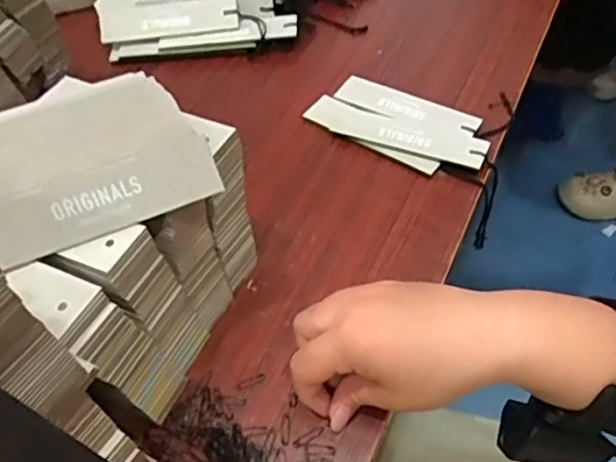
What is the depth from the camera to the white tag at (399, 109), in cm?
51.9
